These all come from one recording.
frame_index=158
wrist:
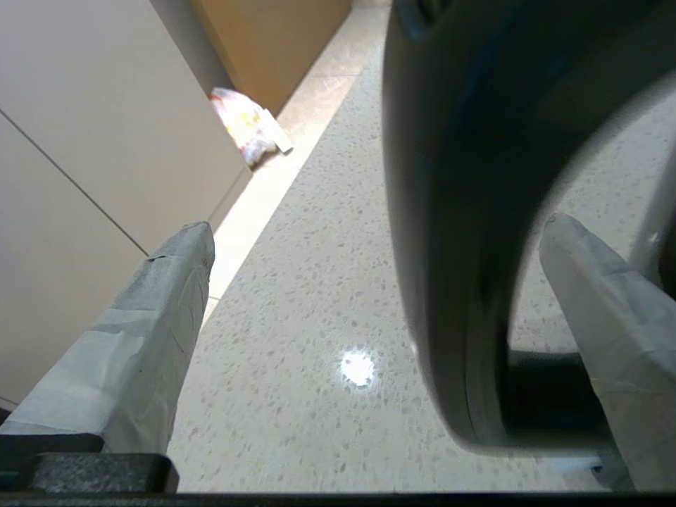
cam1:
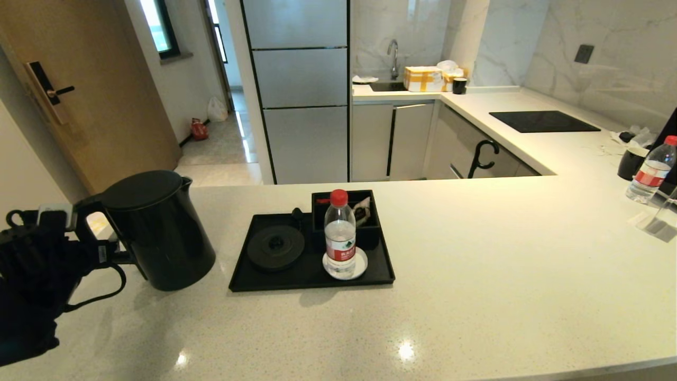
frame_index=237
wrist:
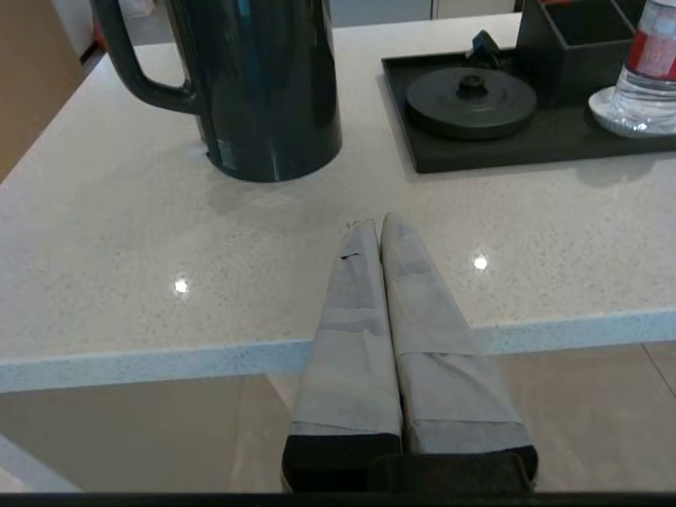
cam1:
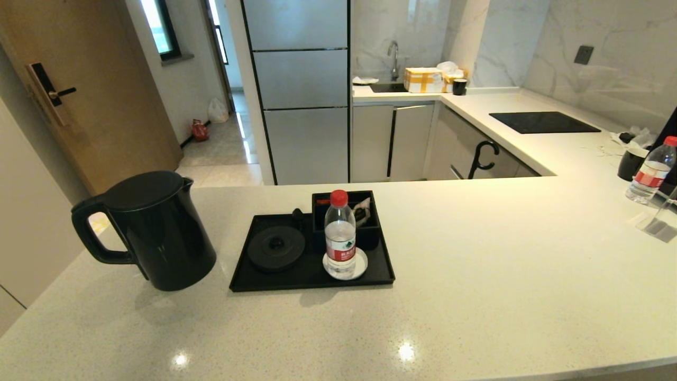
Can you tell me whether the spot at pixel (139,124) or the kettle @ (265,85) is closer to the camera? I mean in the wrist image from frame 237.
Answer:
The kettle @ (265,85)
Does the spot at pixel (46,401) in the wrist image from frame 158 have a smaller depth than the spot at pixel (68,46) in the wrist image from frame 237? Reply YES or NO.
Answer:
YES
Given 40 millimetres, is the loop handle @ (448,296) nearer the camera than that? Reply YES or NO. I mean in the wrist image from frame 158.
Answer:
NO
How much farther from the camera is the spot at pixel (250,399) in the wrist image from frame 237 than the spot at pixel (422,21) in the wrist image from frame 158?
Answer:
1199 millimetres
